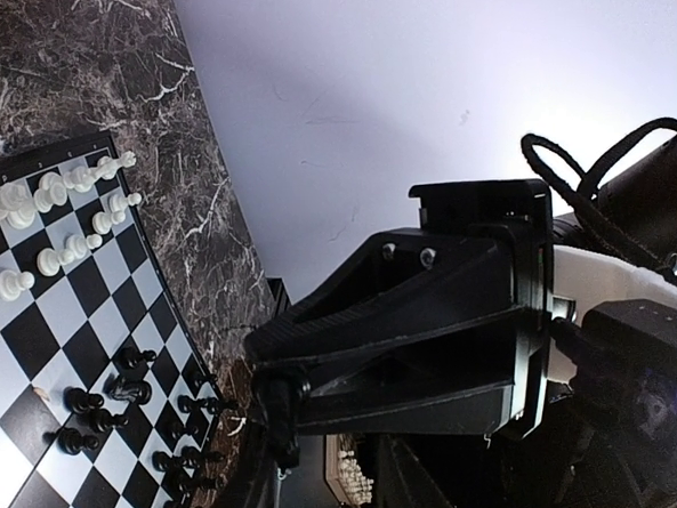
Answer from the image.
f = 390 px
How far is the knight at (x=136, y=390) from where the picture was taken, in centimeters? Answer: Around 22.2 cm.
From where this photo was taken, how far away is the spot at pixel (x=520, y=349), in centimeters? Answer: Around 11.9 cm.
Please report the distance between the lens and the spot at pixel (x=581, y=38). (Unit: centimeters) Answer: Around 53.0 cm.
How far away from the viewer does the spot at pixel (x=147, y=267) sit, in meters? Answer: Around 0.291 m.
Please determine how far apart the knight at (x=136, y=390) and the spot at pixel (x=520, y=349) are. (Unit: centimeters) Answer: Around 22.6 cm.
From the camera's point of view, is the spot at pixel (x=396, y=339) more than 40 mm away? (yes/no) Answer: Yes.
